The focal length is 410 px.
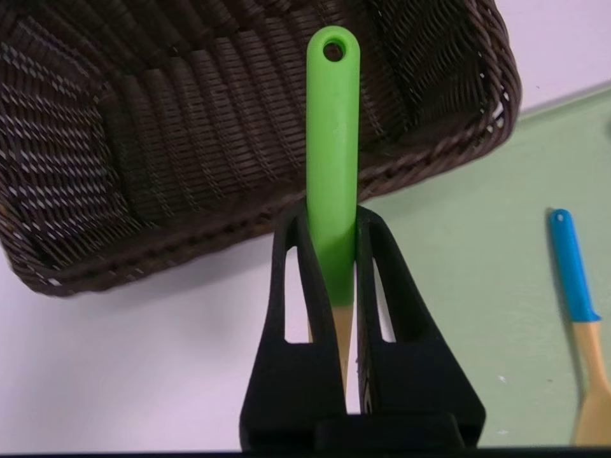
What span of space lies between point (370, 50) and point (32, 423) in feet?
1.316

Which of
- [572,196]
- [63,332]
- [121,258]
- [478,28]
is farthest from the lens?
[63,332]

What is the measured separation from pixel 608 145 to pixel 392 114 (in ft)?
0.501

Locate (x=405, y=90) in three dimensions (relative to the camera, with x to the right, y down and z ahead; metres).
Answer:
(0.072, -0.100, 0.296)

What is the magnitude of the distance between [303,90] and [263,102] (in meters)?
0.032

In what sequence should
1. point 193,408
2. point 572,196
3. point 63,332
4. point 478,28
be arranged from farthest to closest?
1. point 63,332
2. point 193,408
3. point 572,196
4. point 478,28

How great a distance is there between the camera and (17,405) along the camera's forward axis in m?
0.334

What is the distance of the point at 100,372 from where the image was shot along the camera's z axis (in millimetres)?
327

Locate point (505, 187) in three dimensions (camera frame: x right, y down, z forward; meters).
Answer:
(0.144, -0.029, 0.296)

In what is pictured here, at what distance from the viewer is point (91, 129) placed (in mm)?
319

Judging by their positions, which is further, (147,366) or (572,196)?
(147,366)

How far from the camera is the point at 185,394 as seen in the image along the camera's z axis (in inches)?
12.45

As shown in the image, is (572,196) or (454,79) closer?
(454,79)

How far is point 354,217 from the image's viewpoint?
119 mm

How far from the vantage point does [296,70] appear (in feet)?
1.021

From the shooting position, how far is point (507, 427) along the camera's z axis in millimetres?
280

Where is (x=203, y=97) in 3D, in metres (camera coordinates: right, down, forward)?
(-0.080, -0.103, 0.320)

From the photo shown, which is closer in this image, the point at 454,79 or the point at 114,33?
the point at 454,79

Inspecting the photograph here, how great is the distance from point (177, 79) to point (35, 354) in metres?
0.256

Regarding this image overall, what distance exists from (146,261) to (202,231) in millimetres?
38

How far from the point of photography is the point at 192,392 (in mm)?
316

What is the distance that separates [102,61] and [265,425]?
33.0 cm

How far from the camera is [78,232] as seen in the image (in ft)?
0.898
